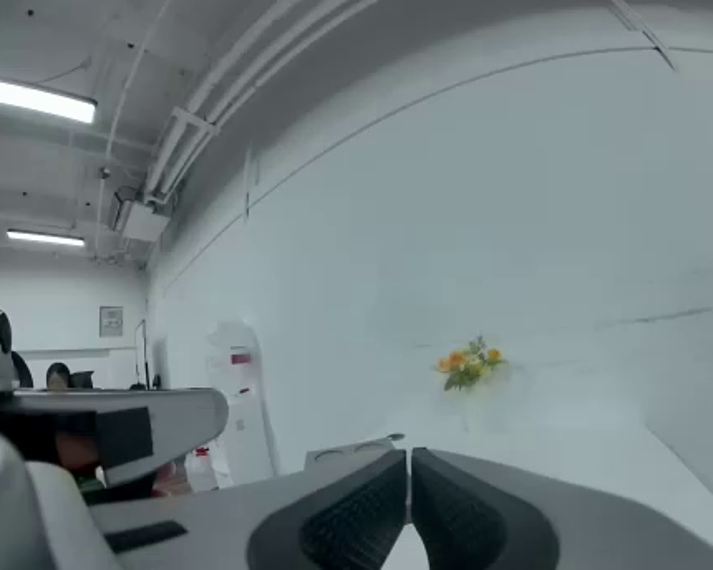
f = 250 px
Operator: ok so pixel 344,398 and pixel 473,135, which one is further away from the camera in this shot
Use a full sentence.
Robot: Of pixel 344,398 and pixel 473,135, the one farther from the camera is pixel 344,398.
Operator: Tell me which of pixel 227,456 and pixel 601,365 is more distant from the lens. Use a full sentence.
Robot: Measured from the camera, the farther of pixel 227,456 and pixel 601,365 is pixel 227,456.
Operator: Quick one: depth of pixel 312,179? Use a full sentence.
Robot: The camera is separated from pixel 312,179 by 139.8 centimetres.
